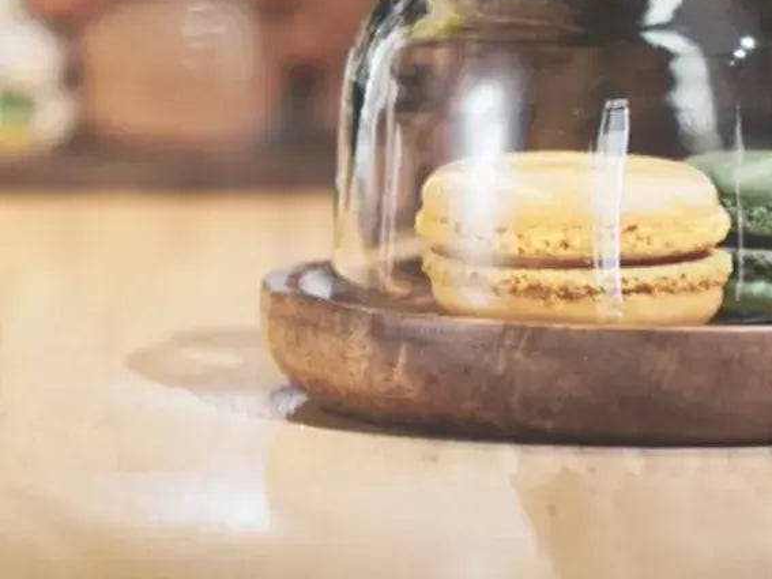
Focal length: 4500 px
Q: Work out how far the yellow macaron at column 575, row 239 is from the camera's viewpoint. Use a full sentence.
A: Seen from the camera, the yellow macaron at column 575, row 239 lies at a depth of 68.3 centimetres.
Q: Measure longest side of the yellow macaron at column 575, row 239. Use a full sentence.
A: The longest measurement of the yellow macaron at column 575, row 239 is around 4.7 centimetres.
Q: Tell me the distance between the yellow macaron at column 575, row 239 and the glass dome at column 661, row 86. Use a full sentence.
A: Measured point to point, the yellow macaron at column 575, row 239 and the glass dome at column 661, row 86 are 4.4 centimetres apart.
